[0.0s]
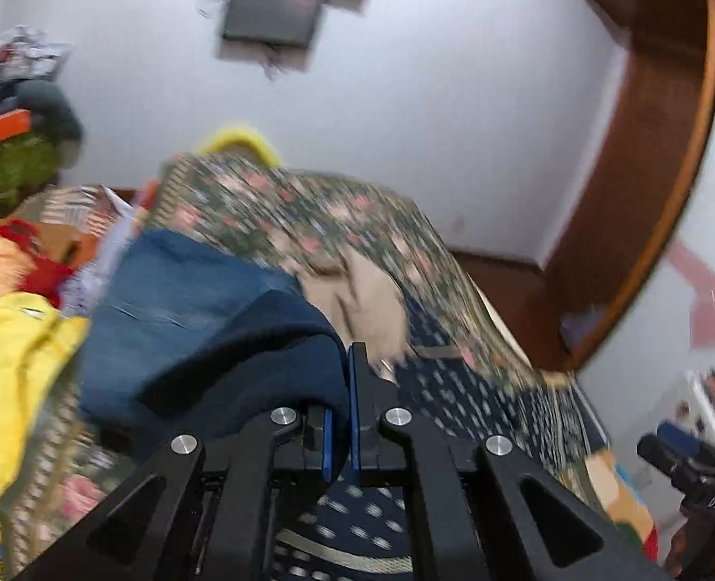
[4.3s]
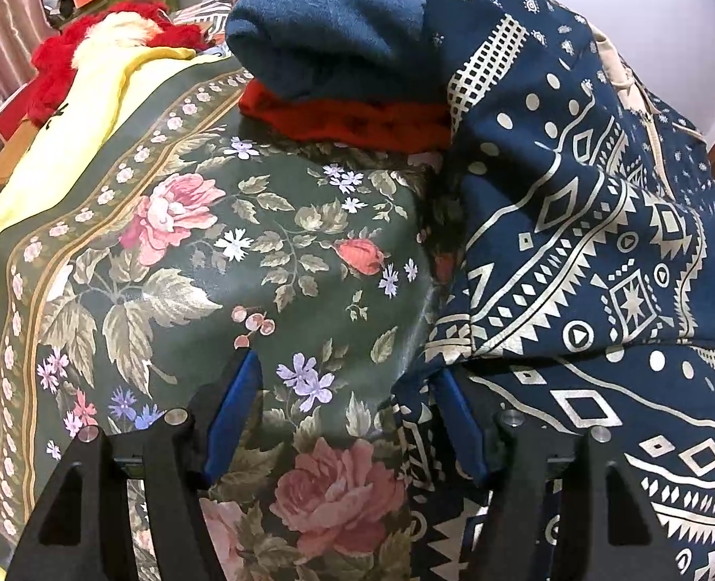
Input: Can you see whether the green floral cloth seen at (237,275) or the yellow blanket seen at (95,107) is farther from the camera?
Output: yellow blanket
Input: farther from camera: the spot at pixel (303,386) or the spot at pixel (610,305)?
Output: spot at pixel (303,386)
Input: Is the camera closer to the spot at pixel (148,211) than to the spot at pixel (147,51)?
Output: Yes
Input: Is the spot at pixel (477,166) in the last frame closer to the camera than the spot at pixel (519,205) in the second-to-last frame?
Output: Yes
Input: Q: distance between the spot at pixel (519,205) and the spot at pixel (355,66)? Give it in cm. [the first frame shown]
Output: 130.9
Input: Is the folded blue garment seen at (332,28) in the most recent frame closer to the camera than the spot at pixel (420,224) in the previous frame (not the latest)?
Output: Yes
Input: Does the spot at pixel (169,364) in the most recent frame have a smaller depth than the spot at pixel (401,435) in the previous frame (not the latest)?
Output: No
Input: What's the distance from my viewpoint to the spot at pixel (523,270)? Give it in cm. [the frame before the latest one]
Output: 214.0
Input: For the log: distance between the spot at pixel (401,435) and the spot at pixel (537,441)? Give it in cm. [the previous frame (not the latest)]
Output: 42.2
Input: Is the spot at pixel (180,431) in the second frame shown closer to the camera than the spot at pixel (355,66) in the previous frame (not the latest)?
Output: Yes
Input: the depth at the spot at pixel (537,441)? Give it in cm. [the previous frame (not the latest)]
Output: 37.2
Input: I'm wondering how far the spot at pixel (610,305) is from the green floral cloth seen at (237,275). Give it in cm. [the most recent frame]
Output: 14.2
